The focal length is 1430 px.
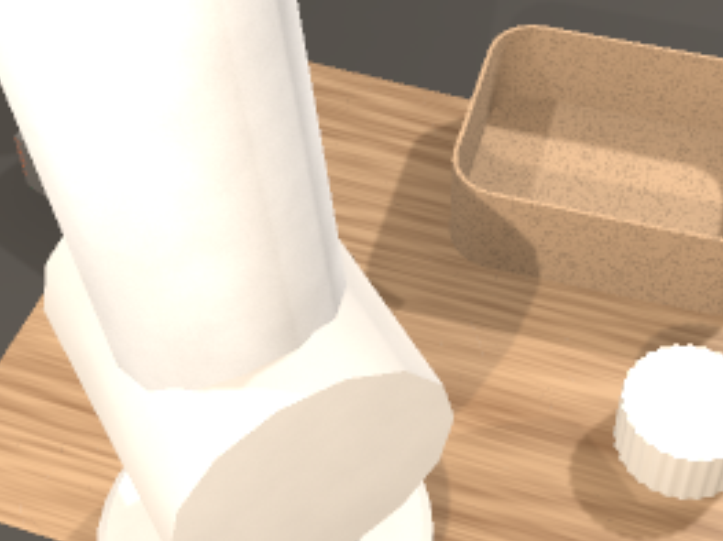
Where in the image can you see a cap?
[685, 421]

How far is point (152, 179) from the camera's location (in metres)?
0.353

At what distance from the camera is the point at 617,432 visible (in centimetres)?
62.0

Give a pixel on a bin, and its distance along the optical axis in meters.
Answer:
(628,163), 0.731 meters

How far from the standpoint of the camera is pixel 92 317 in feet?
1.524

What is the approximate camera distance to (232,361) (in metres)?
0.418
